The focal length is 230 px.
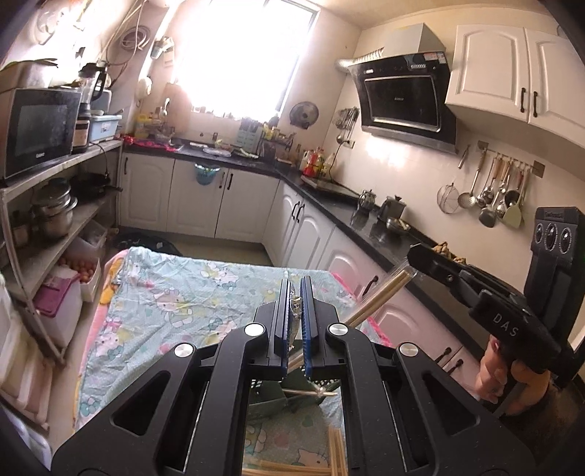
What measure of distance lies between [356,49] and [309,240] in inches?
91.41

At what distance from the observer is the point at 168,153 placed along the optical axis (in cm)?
134.4

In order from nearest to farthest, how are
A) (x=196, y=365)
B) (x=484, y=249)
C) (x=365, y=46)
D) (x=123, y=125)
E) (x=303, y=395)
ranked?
(x=196, y=365), (x=303, y=395), (x=484, y=249), (x=123, y=125), (x=365, y=46)

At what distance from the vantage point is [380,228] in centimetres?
111.7

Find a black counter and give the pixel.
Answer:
(380, 227)

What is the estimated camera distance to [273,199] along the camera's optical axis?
1818mm

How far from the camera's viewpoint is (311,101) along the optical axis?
6.705ft

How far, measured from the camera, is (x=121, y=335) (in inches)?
13.44

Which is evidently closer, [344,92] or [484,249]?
[484,249]

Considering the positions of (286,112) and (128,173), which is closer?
(128,173)

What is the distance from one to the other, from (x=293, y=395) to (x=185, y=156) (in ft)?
5.13

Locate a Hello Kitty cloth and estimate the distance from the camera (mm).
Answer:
(175, 293), 522 mm

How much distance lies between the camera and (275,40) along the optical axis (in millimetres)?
1687

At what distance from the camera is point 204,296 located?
55.4cm

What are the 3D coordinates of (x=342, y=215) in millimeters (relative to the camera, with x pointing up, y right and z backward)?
(88, 248, -1093)

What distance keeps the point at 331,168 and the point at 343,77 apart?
1121 millimetres

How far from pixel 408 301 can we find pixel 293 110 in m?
2.03

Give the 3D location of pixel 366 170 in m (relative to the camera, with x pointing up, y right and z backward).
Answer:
(0.501, 0.599, -1.693)

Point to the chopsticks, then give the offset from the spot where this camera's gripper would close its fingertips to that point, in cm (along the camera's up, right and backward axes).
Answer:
(380,298), offset (-1.6, 6.8, -2.9)

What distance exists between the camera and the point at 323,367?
0.210 feet
